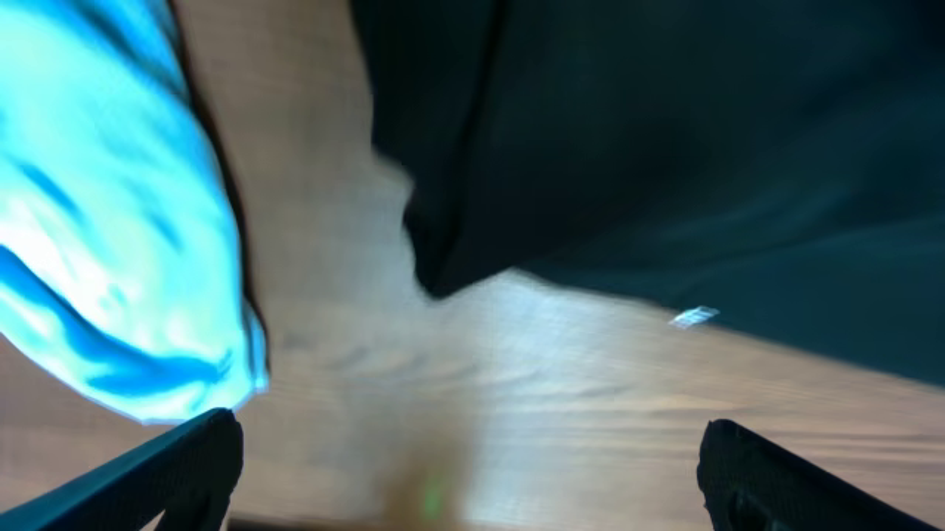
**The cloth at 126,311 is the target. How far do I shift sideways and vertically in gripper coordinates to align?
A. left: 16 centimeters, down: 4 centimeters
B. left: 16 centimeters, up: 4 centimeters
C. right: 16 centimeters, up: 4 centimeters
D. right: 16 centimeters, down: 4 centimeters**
A

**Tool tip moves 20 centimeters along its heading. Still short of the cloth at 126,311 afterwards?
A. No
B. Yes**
A

